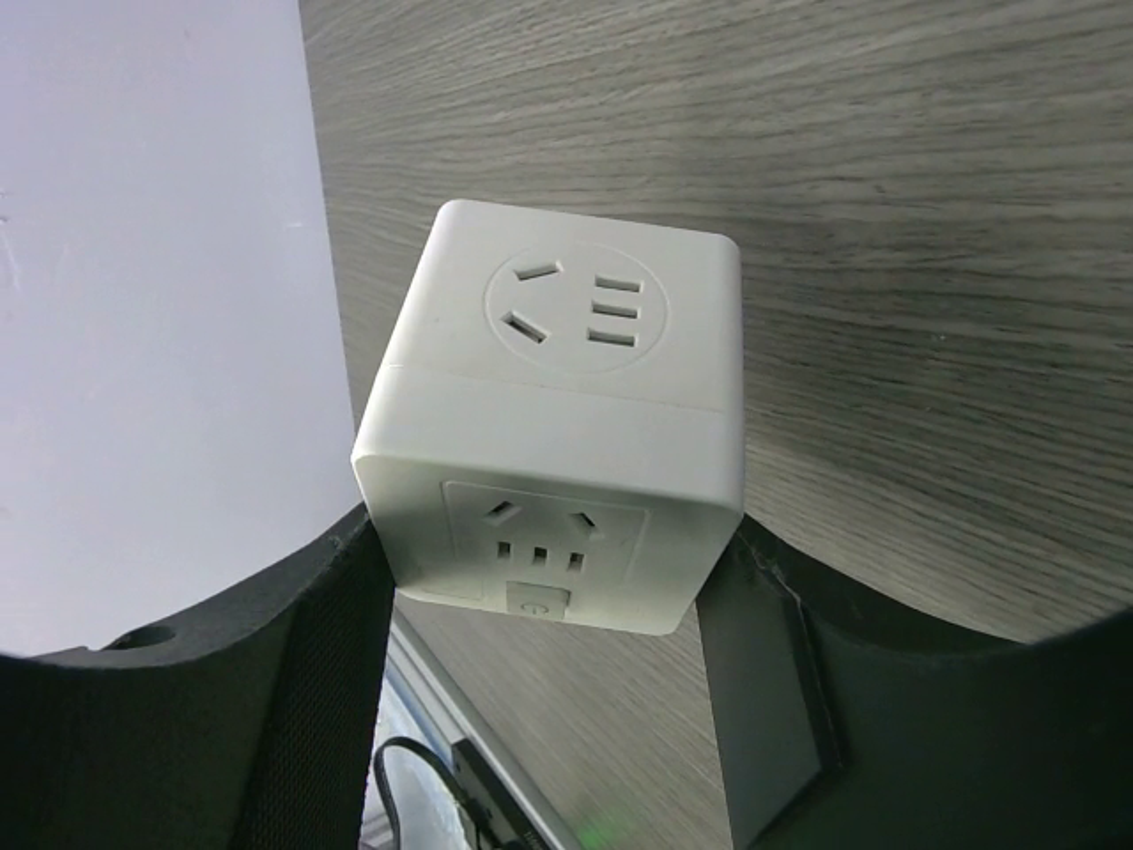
I'm about to grab the white cube adapter. How wide is it? Answer: Just about 5.6 cm.
depth of the white cube adapter Answer: It's about 10.3 cm away.
